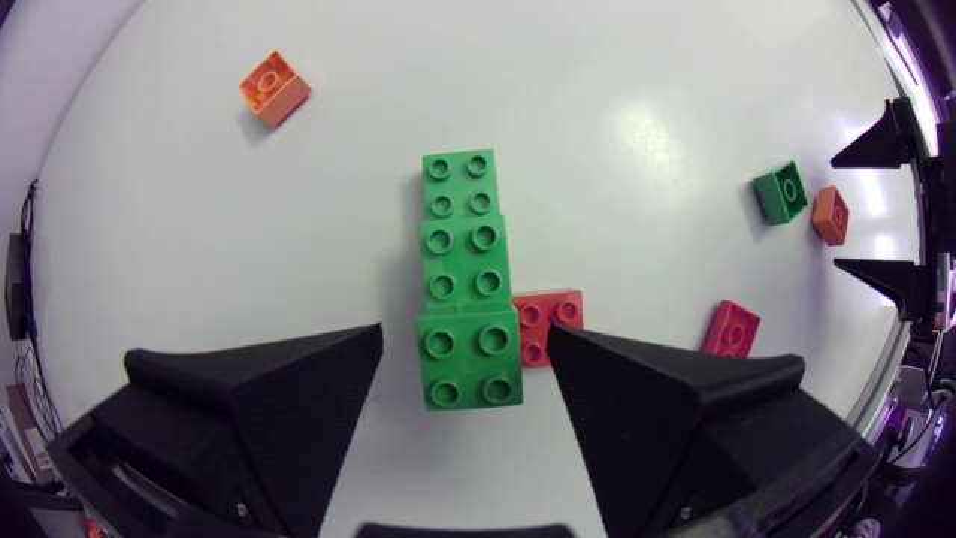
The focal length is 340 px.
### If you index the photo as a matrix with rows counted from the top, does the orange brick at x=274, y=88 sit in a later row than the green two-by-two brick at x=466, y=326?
no

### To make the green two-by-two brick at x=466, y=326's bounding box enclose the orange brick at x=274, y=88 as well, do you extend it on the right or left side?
left

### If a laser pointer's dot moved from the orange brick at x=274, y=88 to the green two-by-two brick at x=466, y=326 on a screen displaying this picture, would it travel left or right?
right

